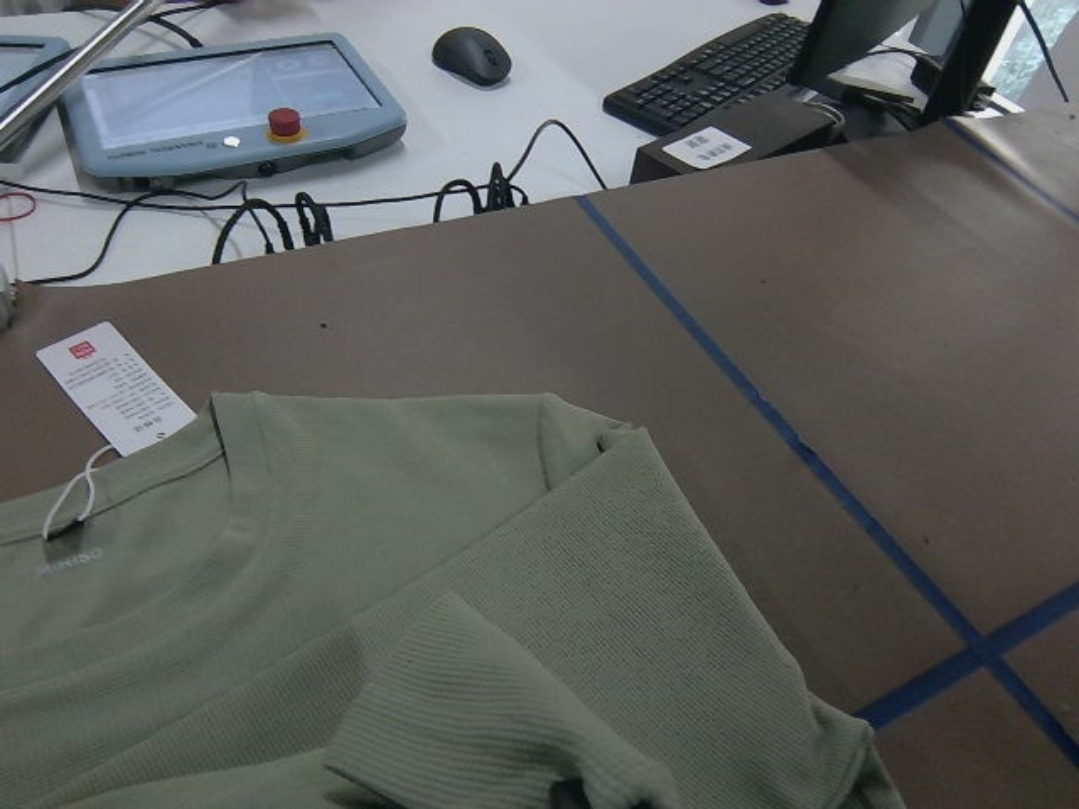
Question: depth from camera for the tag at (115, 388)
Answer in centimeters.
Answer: Roughly 41.1 cm.

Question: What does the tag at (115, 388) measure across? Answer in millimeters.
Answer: My estimate is 42 mm.

